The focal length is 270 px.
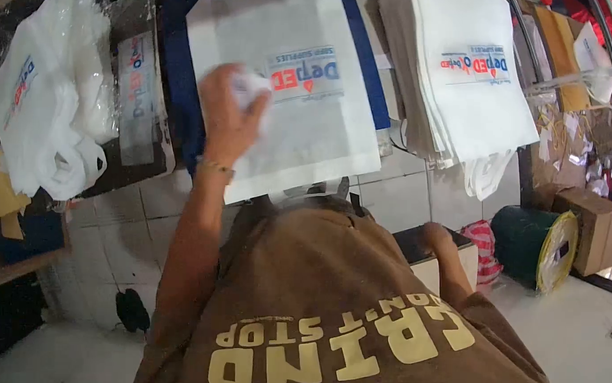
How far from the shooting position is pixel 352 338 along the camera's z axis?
0.725 ft

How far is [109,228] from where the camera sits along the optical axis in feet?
4.113

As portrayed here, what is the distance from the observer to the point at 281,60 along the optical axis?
0.434 m

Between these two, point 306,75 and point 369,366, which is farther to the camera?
point 306,75

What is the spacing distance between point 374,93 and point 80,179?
2.012ft

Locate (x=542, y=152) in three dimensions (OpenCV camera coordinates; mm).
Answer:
(1709, -232, 1398)

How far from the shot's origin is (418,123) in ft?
1.780

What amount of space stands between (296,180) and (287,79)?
0.578ft

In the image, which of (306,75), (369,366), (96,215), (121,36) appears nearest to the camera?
(369,366)

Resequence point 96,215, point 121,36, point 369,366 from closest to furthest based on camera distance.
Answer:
point 369,366 → point 121,36 → point 96,215

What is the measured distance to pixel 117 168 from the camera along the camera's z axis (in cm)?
55.2

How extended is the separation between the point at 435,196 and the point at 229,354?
1425 millimetres

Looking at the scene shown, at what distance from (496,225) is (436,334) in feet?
4.799

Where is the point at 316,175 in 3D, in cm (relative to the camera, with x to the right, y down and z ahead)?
(1.8, -2.8, 47.7)

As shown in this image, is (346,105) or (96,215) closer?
(346,105)

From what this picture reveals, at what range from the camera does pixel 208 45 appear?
416mm

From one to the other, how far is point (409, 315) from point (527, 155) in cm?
177.9

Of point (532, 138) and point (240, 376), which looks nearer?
point (240, 376)

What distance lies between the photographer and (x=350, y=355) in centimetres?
20.2

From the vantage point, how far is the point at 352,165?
1.560ft

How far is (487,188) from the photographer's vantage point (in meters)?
0.582

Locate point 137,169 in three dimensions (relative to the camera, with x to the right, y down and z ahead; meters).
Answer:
(-0.398, -0.046, 0.560)

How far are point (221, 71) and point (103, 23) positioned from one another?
48.1 centimetres
